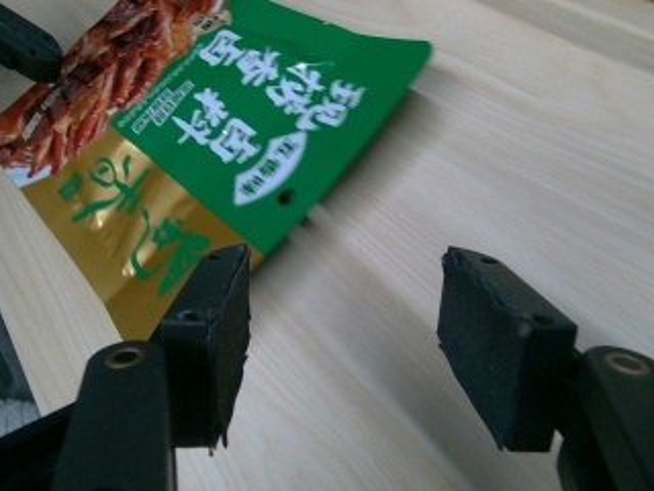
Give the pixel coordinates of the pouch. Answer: (x=207, y=131)
